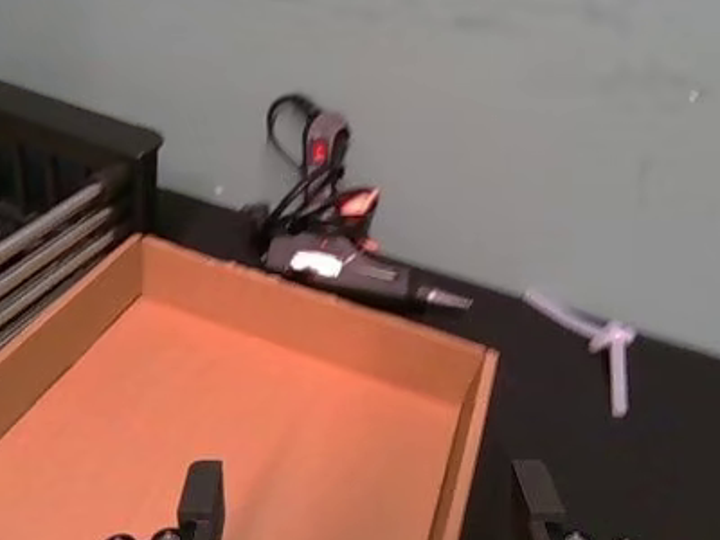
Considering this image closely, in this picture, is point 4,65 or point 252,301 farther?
point 4,65

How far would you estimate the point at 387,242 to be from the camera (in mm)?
472

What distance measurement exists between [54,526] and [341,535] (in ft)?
0.379

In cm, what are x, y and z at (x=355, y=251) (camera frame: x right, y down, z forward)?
(-0.3, -1.1, 41.9)

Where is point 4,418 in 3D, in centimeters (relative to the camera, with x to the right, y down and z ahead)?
(-15.6, 6.5, 30.5)

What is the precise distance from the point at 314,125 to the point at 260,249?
0.086 m

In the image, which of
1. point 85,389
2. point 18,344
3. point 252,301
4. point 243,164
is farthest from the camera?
point 243,164

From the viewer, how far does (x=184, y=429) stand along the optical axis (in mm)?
329

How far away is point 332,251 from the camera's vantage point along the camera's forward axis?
0.417 metres

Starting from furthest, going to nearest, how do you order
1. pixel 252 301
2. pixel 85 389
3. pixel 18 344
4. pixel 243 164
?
pixel 243 164 > pixel 252 301 > pixel 85 389 > pixel 18 344

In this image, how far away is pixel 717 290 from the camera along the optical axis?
1.377 ft

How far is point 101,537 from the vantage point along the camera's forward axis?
0.277 meters

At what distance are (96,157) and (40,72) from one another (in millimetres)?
176

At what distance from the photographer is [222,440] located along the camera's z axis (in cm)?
32.7

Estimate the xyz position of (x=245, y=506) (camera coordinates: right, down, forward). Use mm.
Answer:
(-49, 101, 300)

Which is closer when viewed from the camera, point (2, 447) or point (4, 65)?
point (2, 447)

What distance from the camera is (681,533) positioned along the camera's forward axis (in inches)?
12.93

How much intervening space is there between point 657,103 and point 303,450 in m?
0.256

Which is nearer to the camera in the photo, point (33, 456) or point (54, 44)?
point (33, 456)

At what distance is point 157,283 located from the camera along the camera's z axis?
0.394m

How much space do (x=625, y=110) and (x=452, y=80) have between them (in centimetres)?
9.5

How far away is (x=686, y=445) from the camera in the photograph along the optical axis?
376 mm

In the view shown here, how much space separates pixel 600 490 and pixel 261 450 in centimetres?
16.3
